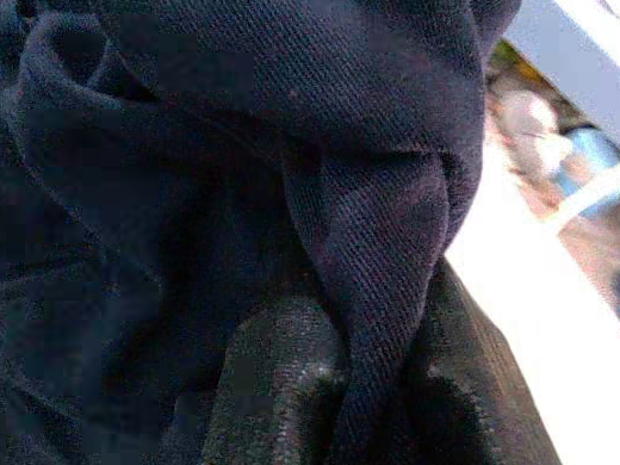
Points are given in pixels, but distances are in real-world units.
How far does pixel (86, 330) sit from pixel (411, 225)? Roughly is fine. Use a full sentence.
The estimated distance from pixel (86, 330) to pixel (411, 225) is 3in.

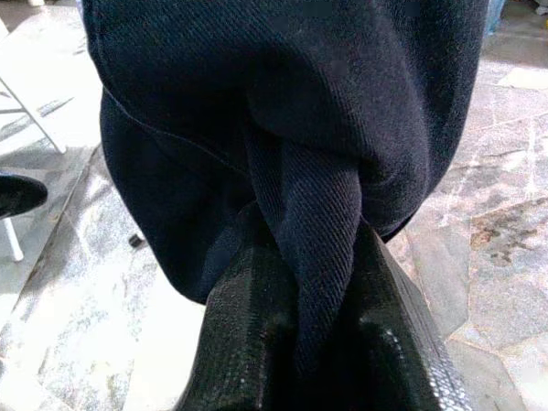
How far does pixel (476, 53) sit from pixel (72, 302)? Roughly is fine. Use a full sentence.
The estimated distance from pixel (476, 53) to pixel (72, 302) is 38in.

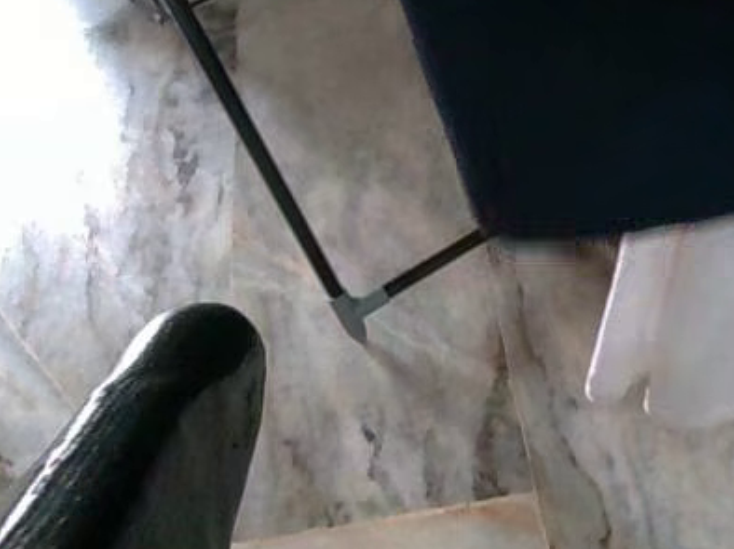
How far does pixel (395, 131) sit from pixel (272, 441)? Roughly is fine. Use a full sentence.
The estimated distance from pixel (395, 131) to pixel (272, 441) is 17in.

